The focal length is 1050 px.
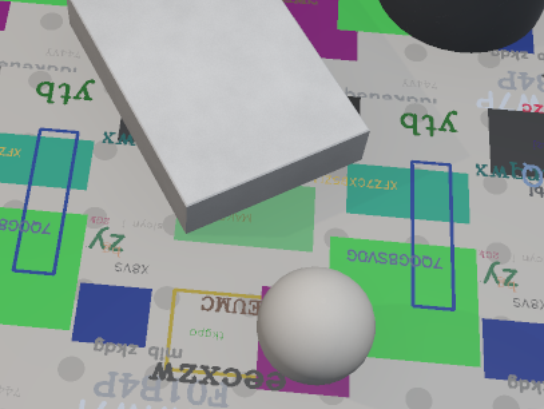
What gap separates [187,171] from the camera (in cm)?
53.7

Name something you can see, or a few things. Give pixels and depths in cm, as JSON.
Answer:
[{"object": "box", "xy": [214, 79], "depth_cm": 56.8}]

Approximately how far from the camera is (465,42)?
0.621 m

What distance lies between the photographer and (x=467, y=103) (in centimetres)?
61.1

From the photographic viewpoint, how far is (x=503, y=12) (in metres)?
0.600

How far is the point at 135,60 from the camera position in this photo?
0.570m

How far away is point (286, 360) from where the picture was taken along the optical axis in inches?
18.94
